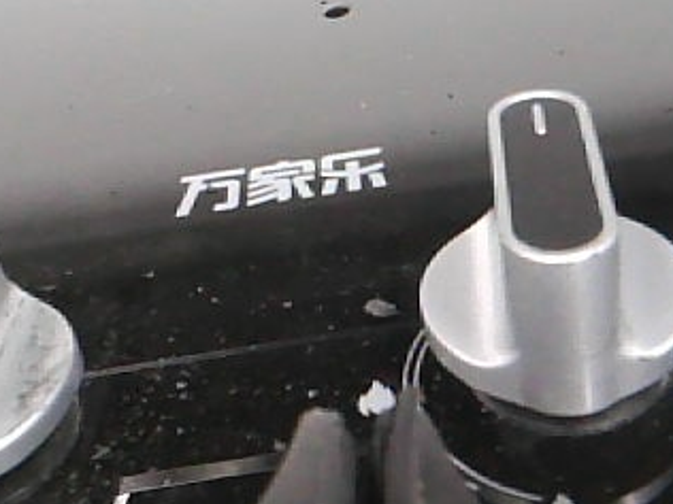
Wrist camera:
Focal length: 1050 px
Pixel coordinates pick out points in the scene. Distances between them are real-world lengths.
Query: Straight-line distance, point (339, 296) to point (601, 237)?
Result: 6.7 cm
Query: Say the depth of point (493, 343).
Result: 14.9 cm
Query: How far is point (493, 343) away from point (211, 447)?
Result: 5.2 cm
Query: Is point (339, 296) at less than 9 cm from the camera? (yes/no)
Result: no
